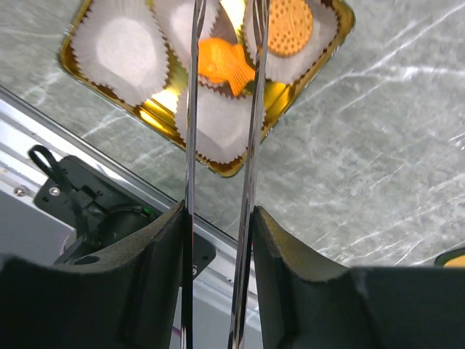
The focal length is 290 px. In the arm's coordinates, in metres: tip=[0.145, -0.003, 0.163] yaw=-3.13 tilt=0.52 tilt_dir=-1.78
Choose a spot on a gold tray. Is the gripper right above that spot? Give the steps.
Gold tray: pixel (155, 113)
Spot straight below the gripper: (208, 138)
Gap right in the picture ≈ -0.049 m
Gap up in the picture ≈ 0.030 m
Picture right, in the arm's axes = (cos(yaw), sin(yaw)) = (cos(-3.13), sin(-3.13)) = (-1.000, -0.012)
Picture up, in the arm's axes = (-sin(yaw), cos(yaw)) = (0.012, -1.000)
Move = gap right · picture right + gap up · picture up = -0.049 · (-1.000, -0.012) + 0.030 · (0.012, -1.000) = (0.049, -0.029) m
New position = tip + move = (0.145, -0.003) + (0.049, -0.029) = (0.194, -0.032) m
Length of the move = √(0.049² + (-0.029)²) = 0.057 m
Lined up (within 0.02 m)? 0.057 ≥ 0.02, so no
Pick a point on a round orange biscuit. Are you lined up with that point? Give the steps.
Round orange biscuit: pixel (291, 18)
Spot straight below the gripper: (208, 138)
Gap right in the picture ≈ 0.073 m
Gap up in the picture ≈ 0.110 m
Picture right, in the arm's axes = (cos(yaw), sin(yaw)) = (cos(-3.13), sin(-3.13)) = (-1.000, -0.012)
Picture up, in the arm's axes = (-sin(yaw), cos(yaw)) = (0.012, -1.000)
Move = gap right · picture right + gap up · picture up = 0.073 · (-1.000, -0.012) + 0.110 · (0.012, -1.000) = (-0.072, -0.111) m
New position = tip + move = (0.145, -0.003) + (-0.072, -0.111) = (0.073, -0.114) m
Length of the move = √((-0.072)² + (-0.111)²) = 0.132 m
Lined up (within 0.02 m)? 0.132 ≥ 0.02, so no
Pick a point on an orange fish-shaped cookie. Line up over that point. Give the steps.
Orange fish-shaped cookie: pixel (221, 59)
Spot straight below the gripper: (208, 138)
Gap right in the picture ≈ 0.011 m
Gap up in the picture ≈ 0.075 m
Picture right, in the arm's axes = (cos(yaw), sin(yaw)) = (cos(-3.13), sin(-3.13)) = (-1.000, -0.012)
Picture up, in the arm's axes = (-sin(yaw), cos(yaw)) = (0.012, -1.000)
Move = gap right · picture right + gap up · picture up = 0.011 · (-1.000, -0.012) + 0.075 · (0.012, -1.000) = (-0.010, -0.075) m
New position = tip + move = (0.145, -0.003) + (-0.010, -0.075) = (0.135, -0.078) m
Length of the move = √((-0.010)² + (-0.075)²) = 0.076 m
Already lined up (within 0.02 m)? 0.076 ≥ 0.02, so no
